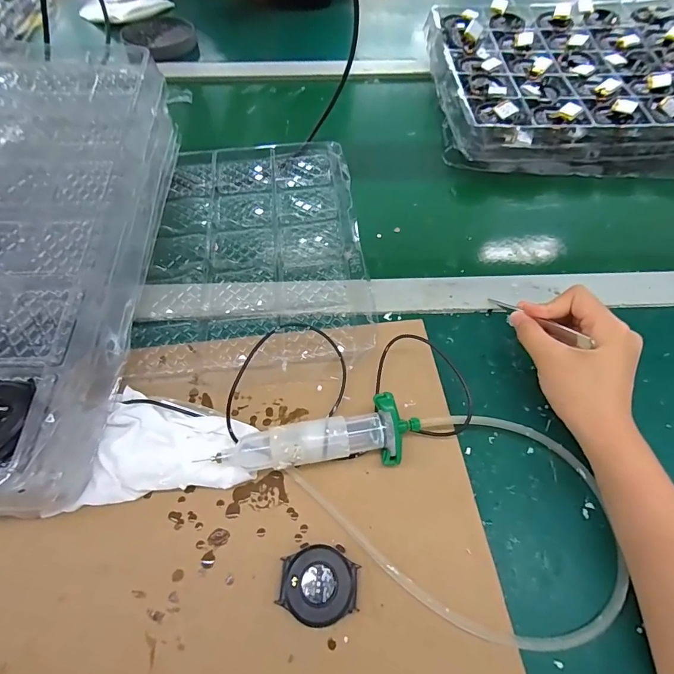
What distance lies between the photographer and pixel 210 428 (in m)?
0.301

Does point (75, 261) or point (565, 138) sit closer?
point (75, 261)

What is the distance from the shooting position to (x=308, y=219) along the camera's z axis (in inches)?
17.29

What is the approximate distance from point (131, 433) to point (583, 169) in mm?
574

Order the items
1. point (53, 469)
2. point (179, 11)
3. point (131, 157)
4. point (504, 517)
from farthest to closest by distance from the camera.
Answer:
point (179, 11)
point (131, 157)
point (504, 517)
point (53, 469)

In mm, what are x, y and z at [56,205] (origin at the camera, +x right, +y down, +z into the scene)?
(-237, -111, 335)

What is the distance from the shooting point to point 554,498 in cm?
29.3

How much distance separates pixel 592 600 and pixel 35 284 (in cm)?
45.0

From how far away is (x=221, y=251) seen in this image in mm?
410

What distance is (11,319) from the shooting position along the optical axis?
28.5 cm

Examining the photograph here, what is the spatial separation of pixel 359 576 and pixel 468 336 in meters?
0.218

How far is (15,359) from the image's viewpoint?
27.4 cm

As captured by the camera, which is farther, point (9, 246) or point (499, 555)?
point (9, 246)

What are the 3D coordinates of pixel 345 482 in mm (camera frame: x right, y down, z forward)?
(6, 108, 294)

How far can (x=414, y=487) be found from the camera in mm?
292

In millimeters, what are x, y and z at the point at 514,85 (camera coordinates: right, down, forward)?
(223, -316, 498)

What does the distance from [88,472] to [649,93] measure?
714 mm

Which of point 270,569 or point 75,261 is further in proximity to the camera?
point 75,261

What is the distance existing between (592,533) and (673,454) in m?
0.099

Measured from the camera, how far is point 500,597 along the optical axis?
0.841 ft

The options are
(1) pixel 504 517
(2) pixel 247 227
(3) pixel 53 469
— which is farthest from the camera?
(2) pixel 247 227

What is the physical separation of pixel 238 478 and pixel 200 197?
0.328m

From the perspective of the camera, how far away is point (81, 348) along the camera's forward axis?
0.935ft
